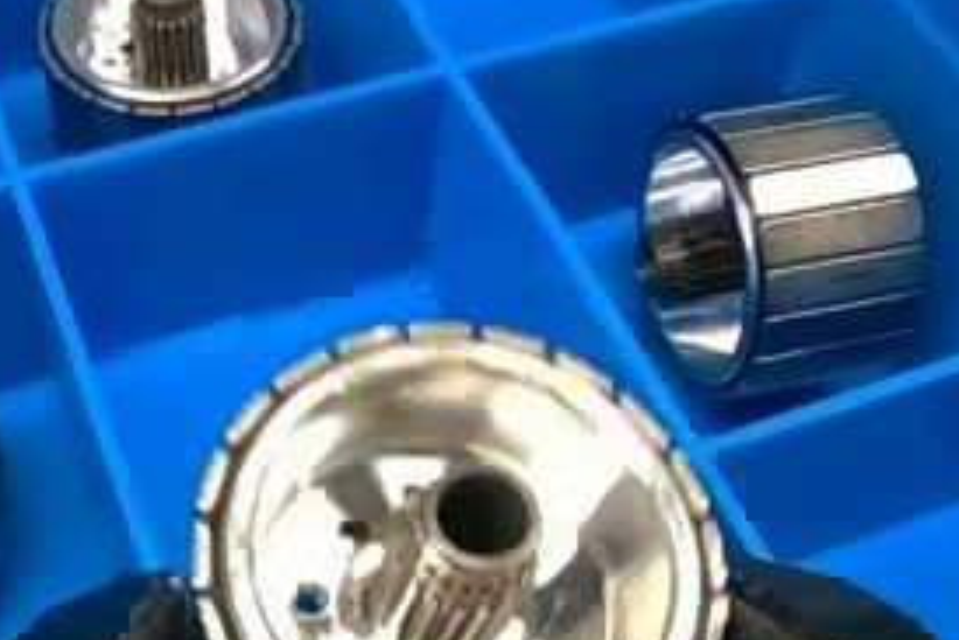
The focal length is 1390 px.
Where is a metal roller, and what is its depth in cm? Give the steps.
Pixel: (460, 571)
Endpoints: (194, 577), (726, 577)
Size in pixels = 726 - 194 = 532 px
Real size ≈ 3.9 cm
Depth = focal length × real size / size in pixels = 1390 × 3.9 / 532 = 10.2 cm
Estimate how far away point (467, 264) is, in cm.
17.0
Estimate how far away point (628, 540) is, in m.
0.10
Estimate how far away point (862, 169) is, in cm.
15.4
